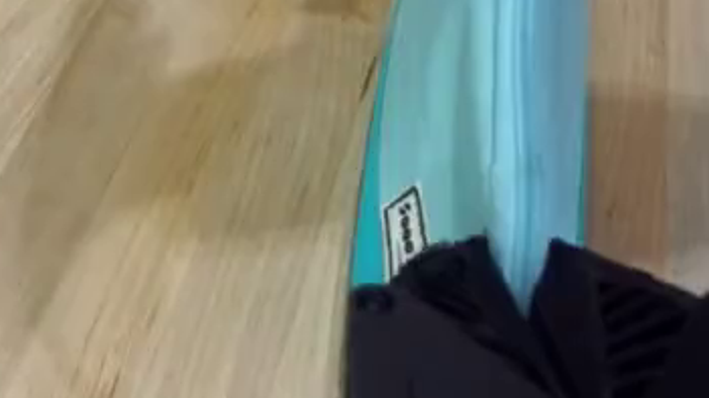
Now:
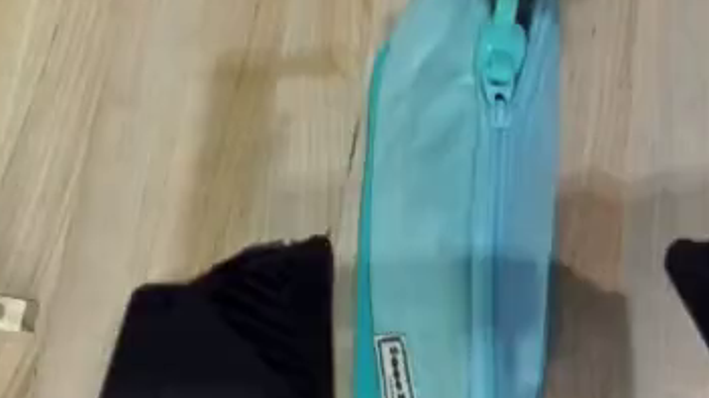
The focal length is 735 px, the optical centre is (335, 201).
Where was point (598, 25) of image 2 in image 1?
[629, 4]
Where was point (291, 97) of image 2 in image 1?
[306, 29]
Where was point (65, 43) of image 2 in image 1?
out of view
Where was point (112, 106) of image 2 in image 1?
[110, 18]
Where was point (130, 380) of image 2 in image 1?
on the gripper
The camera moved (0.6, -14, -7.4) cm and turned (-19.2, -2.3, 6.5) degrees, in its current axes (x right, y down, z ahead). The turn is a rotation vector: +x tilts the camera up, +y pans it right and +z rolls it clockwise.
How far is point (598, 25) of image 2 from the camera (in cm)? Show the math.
In image 1: (629, 4)
Lens distortion: small
Without the rotation = (629, 4) rotated by (19.2, 2.3, -6.5) degrees = (676, -349)
Parallax in y = -349 − 25 = -374 px
Pixels from centre = -349 − 201 = -550 px
Depth = (focal length × move down − pixels from centre × move ahead) ÷ parallax = (735 × (-14) − (-550) × (-7.4)) ÷ (-374) = (-10290 − 4070) ÷ (-374) = -14360 ÷ (-374) = 38.4 cm
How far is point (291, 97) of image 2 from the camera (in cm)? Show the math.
In image 1: (306, 29)
Lens distortion: small
Without the rotation = (306, 29) rotated by (19.2, 2.3, -6.5) degrees = (296, -260)
Parallax in y = -260 − 97 = -357 px
Pixels from centre = -260 − 201 = -461 px
Depth = (focal length × move down − pixels from centre × move ahead) ÷ parallax = (735 × (-14) − (-461) × (-7.4)) ÷ (-357) = (-10290 − 3411.4) ÷ (-357) = -13701.4 ÷ (-357) = 38.4 cm
